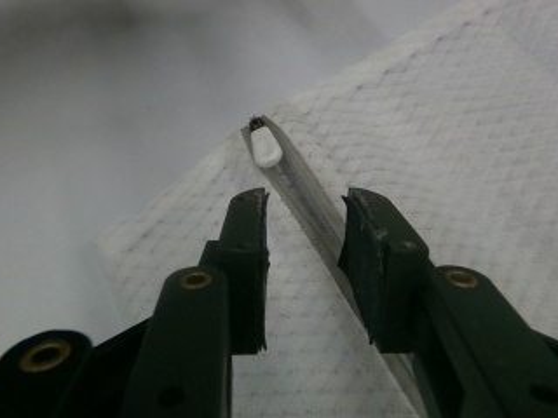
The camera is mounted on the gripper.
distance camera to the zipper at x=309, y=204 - 6 inches
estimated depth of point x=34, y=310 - 6 inches
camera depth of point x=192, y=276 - 3 inches
